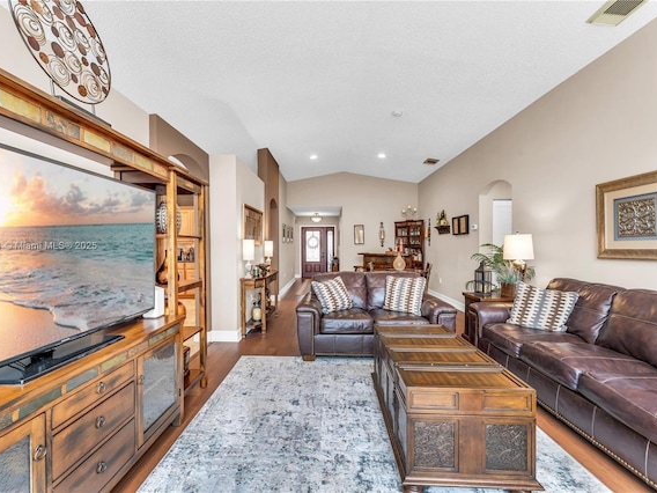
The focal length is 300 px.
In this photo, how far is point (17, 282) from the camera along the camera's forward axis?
116cm

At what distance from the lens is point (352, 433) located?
6.99 feet

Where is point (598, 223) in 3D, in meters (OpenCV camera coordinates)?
(2.67, -0.22, 3.09)

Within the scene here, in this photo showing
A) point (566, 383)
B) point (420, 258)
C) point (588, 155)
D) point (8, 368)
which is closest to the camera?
point (8, 368)

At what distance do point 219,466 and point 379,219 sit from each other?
7.66m

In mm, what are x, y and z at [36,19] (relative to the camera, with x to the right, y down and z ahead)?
(-1288, -1002, 1300)

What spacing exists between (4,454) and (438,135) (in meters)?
5.78

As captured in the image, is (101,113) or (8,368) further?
(101,113)

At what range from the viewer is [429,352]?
2.13m

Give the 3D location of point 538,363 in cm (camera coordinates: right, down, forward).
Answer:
(161, 90, 240)

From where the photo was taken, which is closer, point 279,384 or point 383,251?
point 279,384

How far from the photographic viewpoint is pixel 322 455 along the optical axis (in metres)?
1.90

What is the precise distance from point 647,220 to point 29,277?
4179mm

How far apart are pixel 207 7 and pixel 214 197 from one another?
2370 mm

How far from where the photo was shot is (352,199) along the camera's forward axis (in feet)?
29.3

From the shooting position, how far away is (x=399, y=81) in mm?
3534

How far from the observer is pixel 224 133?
4.42 meters

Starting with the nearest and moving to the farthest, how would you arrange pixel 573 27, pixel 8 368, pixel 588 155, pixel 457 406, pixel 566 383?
pixel 8 368
pixel 457 406
pixel 566 383
pixel 573 27
pixel 588 155

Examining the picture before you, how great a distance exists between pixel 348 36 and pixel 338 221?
9432mm

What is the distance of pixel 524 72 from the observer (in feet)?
10.8

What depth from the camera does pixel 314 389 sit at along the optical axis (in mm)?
2761

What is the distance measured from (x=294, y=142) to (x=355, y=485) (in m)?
5.29

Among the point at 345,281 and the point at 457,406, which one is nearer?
the point at 457,406
